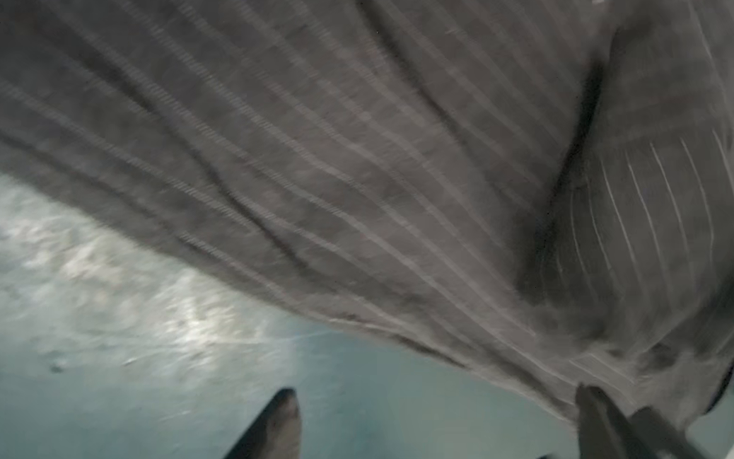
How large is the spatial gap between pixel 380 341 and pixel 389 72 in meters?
0.117

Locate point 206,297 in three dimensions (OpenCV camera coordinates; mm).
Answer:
(-53, 20, 178)

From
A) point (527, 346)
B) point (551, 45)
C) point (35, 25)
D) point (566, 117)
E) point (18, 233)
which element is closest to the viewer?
point (35, 25)

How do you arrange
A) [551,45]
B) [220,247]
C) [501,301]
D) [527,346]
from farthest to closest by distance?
[527,346] → [501,301] → [551,45] → [220,247]

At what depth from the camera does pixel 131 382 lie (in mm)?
182

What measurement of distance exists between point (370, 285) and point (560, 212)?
0.101m

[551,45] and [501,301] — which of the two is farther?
[501,301]

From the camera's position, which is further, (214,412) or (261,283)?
(214,412)

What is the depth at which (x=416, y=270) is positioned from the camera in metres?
0.214

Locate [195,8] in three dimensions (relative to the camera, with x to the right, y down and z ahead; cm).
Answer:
(-4.6, -5.7, 13.3)

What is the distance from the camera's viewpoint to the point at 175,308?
0.176 meters

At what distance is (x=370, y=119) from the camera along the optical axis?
17.0 centimetres

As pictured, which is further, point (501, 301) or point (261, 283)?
point (501, 301)

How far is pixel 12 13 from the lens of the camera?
120 millimetres

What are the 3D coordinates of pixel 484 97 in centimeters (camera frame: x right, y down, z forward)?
(4.9, -5.1, 18.6)

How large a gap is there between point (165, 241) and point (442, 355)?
147 millimetres

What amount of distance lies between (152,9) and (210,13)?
0.55 inches

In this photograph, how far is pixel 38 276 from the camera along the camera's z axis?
0.153 m

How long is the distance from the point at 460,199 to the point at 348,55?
8.1cm

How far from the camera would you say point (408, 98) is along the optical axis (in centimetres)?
17.1

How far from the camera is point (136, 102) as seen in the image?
0.456 feet

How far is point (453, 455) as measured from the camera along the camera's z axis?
0.298 metres
